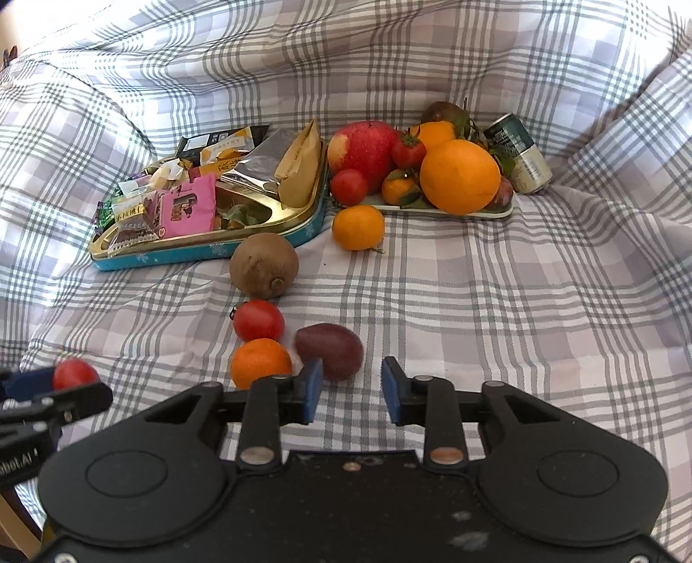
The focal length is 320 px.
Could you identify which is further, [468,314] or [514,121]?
[514,121]

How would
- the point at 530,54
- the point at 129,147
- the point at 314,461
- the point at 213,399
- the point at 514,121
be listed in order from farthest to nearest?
the point at 129,147 > the point at 514,121 > the point at 530,54 > the point at 213,399 > the point at 314,461

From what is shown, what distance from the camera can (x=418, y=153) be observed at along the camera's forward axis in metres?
0.272

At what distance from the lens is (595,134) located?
0.869 feet

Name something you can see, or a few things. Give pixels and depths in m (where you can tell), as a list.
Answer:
- small mandarin [261, 363]: 0.182 m
- drink can [523, 160]: 0.317 m
- fruit plate [485, 213]: 0.280 m
- dark purple fruit [329, 351]
- brown kiwi [264, 265]: 0.227 m
- red tomato [258, 321]: 0.208 m

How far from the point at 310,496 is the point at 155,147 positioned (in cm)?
54.4

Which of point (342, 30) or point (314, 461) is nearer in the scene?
point (314, 461)

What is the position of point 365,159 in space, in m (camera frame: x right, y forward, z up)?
(0.010, 0.286, 0.118)

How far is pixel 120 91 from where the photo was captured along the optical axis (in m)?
0.331

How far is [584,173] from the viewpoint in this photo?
11.13 inches

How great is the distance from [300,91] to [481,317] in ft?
1.174

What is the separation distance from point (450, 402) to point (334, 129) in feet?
1.312

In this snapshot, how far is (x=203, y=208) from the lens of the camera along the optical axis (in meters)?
0.293

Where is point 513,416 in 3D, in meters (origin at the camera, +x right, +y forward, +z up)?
(0.039, 0.069, -0.032)

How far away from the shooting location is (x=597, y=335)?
7.64 inches

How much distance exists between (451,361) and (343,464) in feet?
0.525

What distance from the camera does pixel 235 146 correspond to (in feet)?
1.196

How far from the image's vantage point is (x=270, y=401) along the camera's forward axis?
80 millimetres
